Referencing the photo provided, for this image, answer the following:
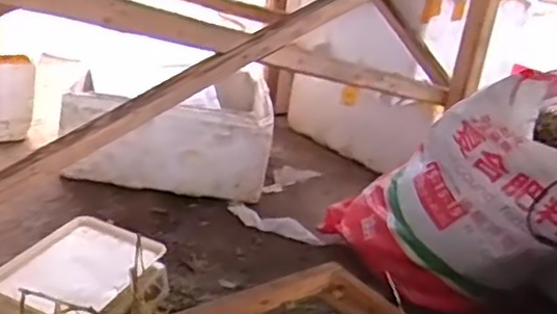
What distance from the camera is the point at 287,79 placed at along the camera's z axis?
7.432 feet

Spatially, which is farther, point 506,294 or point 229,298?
point 506,294

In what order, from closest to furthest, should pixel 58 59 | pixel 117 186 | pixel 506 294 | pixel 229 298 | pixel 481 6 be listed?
pixel 229 298 < pixel 506 294 < pixel 481 6 < pixel 117 186 < pixel 58 59

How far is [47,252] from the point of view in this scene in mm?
1282

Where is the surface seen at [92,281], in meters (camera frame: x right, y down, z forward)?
(-0.341, 0.227, 1.209)

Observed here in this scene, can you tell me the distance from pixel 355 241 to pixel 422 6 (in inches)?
26.99

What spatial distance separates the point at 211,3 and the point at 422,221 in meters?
0.889

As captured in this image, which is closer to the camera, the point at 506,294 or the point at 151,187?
the point at 506,294

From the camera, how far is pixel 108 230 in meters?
1.396

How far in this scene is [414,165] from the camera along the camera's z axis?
1.473 meters

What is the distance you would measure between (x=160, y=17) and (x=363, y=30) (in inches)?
35.09

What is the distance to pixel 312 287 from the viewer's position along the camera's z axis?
100.5 centimetres

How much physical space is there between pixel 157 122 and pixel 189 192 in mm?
219

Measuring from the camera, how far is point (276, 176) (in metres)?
1.990

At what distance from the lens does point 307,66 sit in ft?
4.380

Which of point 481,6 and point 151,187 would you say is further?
point 151,187

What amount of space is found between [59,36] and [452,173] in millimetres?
1617

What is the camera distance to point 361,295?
3.210 ft

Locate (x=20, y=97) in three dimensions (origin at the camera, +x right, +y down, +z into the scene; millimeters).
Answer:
(-718, -165, 1786)

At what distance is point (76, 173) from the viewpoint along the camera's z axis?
5.773 feet

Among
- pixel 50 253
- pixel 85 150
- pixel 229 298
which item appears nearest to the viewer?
pixel 229 298

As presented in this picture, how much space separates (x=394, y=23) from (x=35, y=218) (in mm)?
1067

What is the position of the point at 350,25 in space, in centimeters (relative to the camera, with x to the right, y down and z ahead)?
(20.4, -38.3, 197.5)
